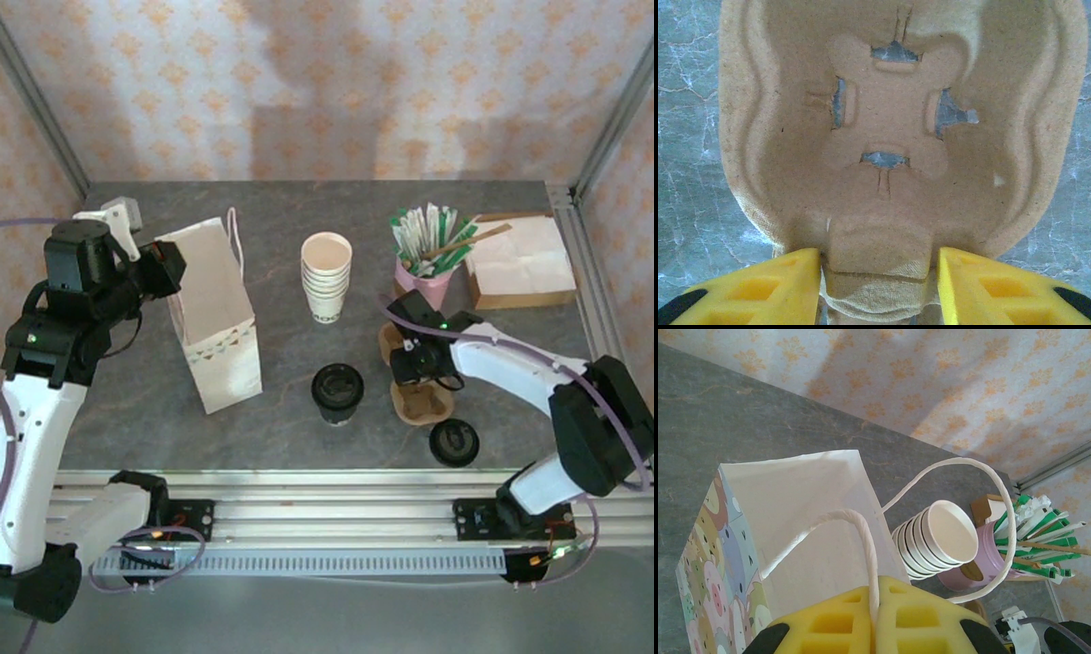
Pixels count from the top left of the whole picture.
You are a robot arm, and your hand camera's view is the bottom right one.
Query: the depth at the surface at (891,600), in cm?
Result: 7.4
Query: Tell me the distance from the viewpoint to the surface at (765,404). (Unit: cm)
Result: 54.6
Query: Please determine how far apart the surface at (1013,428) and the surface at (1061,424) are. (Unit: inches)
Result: 5.1
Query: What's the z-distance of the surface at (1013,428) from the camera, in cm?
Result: 72.2
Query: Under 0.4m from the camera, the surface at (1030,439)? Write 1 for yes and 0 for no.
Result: 0
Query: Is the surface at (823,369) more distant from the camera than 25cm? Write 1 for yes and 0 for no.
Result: 1
